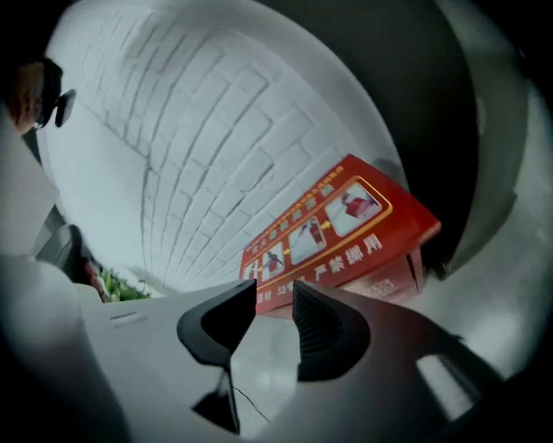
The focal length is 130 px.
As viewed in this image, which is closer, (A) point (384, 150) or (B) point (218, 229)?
(A) point (384, 150)

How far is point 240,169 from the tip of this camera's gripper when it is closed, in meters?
0.288

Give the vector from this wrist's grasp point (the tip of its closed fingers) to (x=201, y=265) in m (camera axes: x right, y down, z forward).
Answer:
(-0.396, 0.189, 0.510)

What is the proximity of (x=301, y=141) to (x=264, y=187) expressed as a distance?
14.7cm

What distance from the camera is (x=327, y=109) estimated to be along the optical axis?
21.1 centimetres

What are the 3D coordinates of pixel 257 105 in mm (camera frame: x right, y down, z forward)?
(-43, -237, 218)

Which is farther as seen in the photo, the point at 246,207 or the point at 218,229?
the point at 218,229

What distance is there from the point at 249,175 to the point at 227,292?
0.992 ft

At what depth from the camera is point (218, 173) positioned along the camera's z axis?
32.2 centimetres

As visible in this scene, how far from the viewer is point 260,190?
0.351 meters

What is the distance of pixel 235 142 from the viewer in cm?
27.1

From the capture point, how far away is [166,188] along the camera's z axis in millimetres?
352

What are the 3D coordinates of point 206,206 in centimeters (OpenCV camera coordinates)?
(-23.4, -4.3, 39.5)

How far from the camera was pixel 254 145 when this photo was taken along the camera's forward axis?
27.5 cm

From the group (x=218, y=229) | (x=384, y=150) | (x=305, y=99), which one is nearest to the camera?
(x=305, y=99)

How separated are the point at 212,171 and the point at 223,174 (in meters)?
0.033

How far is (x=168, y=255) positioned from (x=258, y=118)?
806 mm

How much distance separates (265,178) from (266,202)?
0.074m

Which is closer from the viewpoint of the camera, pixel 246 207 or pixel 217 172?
pixel 217 172

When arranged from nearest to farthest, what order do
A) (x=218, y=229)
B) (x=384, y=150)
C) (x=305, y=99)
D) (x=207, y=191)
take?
(x=305, y=99) < (x=384, y=150) < (x=207, y=191) < (x=218, y=229)

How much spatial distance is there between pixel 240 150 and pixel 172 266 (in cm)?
85.3

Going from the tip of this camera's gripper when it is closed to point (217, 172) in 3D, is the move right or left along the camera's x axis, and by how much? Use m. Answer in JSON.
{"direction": "left", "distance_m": 0.155}

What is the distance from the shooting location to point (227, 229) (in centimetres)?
45.0

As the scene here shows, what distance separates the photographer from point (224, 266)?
589 mm

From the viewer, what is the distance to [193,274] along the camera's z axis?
0.704m

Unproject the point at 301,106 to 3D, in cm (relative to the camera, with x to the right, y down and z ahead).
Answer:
(4.9, -22.9, 21.4)

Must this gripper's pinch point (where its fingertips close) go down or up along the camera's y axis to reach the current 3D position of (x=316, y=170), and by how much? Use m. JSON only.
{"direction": "up", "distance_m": 0.173}
